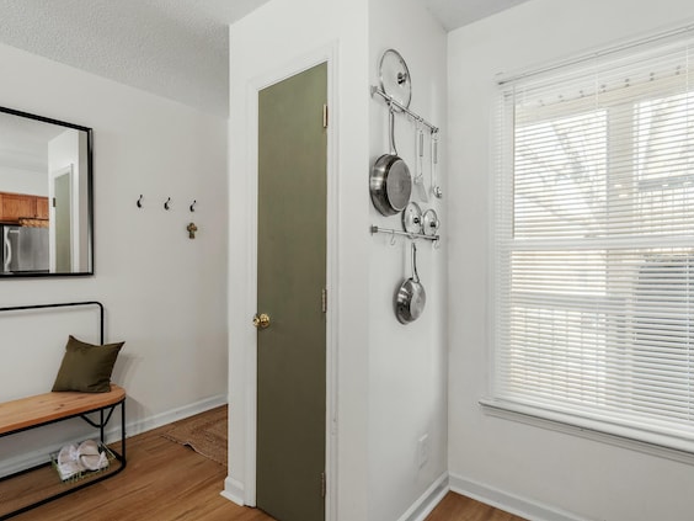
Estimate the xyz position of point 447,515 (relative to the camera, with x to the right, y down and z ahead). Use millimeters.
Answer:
(484, 1228, 1938)

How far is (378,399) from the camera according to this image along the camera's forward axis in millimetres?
1653

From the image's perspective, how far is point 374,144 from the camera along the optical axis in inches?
64.2

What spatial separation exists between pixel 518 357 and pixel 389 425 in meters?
0.75

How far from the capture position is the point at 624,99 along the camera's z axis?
171 centimetres

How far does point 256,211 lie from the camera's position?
2.03m

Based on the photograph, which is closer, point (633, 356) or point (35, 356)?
point (633, 356)

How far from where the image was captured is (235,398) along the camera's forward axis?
2112 millimetres

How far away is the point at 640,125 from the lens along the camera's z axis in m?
1.67

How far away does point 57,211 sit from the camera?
2.50 metres

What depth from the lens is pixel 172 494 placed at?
2.15 metres

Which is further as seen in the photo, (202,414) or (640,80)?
(202,414)

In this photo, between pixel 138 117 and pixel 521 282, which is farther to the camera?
pixel 138 117

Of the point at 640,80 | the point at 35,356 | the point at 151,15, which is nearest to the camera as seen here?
the point at 640,80

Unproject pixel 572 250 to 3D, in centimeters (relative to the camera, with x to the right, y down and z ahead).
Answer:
(104, -5, 184)

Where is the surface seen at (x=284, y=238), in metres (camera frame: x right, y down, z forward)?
(-0.29, -0.10, 1.90)

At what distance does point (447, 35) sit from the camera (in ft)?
7.18

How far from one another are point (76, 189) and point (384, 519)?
2566 mm

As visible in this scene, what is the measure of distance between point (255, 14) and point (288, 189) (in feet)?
3.04

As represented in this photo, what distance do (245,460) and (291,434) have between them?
0.38m

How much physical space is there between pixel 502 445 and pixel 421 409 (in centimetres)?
47

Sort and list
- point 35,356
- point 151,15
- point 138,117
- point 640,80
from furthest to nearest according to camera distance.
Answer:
point 138,117 → point 35,356 → point 151,15 → point 640,80

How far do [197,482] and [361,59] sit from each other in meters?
2.32
